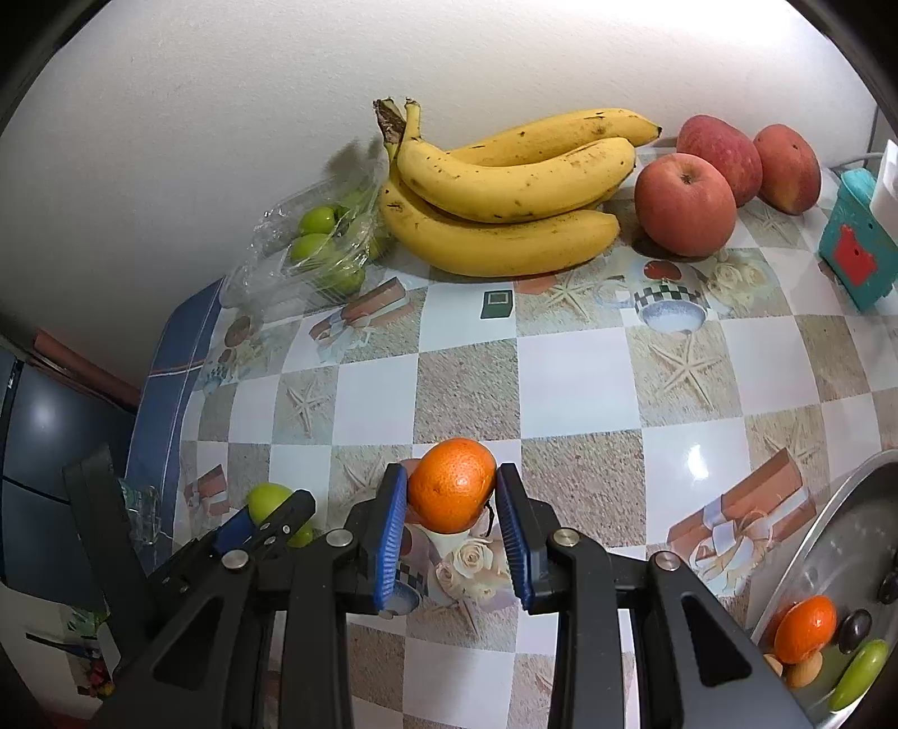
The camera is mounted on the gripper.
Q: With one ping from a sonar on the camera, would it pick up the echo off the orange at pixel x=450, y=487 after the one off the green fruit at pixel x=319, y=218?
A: no
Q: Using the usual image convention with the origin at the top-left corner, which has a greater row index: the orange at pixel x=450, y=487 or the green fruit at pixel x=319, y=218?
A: the orange
